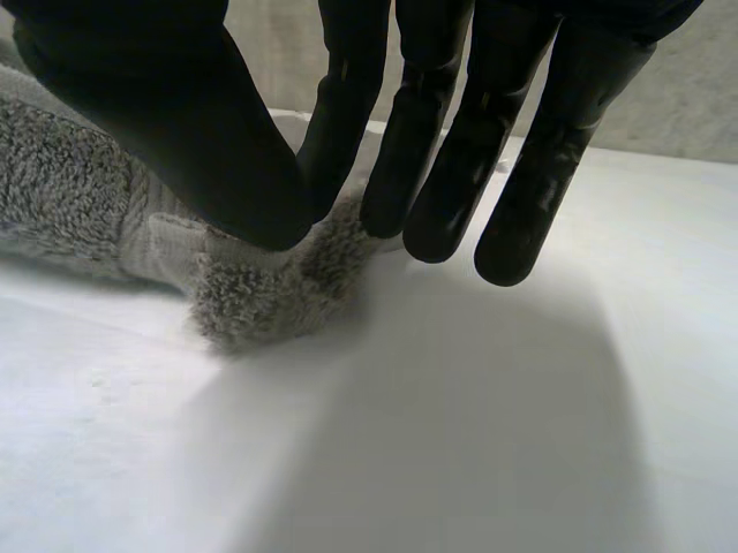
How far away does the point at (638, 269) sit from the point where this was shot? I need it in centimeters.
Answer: Approx. 33.1 centimeters.
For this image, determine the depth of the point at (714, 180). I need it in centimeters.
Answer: Approx. 48.5 centimeters.
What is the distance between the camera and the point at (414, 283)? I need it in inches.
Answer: Approx. 11.9 inches.
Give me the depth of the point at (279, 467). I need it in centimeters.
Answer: Approx. 19.6 centimeters.
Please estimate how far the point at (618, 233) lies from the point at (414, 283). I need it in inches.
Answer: Approx. 7.7 inches.
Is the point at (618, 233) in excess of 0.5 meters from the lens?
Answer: Nope.
